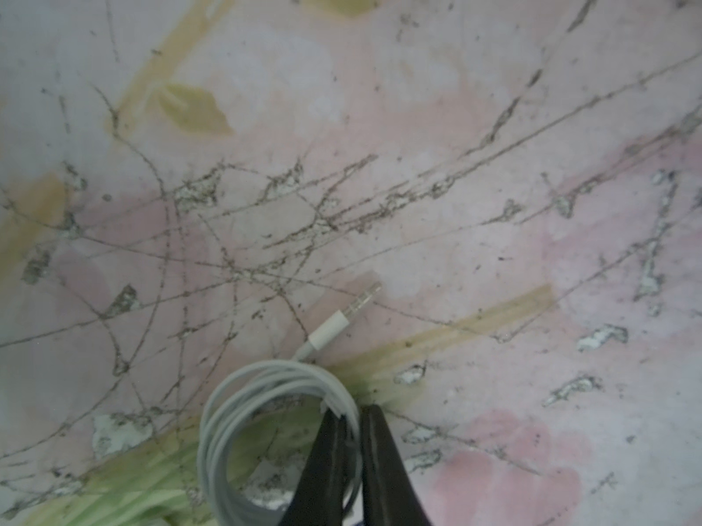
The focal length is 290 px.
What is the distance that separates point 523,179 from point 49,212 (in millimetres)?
140

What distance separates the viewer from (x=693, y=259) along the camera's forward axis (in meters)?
0.096

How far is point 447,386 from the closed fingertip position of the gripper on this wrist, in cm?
3.3

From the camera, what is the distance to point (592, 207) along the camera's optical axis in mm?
92

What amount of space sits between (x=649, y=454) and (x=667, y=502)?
2.1 cm

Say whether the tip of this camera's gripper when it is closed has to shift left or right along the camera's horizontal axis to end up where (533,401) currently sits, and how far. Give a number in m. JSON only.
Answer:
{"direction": "right", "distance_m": 0.062}

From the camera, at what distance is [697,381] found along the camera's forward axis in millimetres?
104

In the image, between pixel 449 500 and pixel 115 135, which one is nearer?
pixel 115 135

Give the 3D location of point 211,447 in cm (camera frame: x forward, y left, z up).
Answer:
(9.1, 4.2, -5.2)

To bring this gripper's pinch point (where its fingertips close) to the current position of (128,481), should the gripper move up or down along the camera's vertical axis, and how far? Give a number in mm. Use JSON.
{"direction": "down", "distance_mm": 19}

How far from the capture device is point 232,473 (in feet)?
0.324

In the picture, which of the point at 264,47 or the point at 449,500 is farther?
the point at 449,500

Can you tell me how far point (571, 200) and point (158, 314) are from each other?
0.431 feet

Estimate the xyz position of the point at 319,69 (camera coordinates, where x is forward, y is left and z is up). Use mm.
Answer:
(82, 9, 51)

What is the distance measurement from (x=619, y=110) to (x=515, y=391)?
0.292 feet

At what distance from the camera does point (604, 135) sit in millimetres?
89

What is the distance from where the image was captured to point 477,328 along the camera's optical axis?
0.316 feet

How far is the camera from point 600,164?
90 mm

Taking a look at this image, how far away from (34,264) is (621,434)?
0.197 m

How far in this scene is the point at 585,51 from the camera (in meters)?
0.085

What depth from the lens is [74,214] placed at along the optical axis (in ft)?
0.279

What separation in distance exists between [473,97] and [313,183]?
2.06 inches

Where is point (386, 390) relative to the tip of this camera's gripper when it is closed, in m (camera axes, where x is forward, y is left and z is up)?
(0.002, -0.011, 0.009)

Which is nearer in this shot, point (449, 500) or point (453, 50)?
point (453, 50)

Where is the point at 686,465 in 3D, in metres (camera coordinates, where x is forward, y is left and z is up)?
(0.109, -0.123, -0.069)
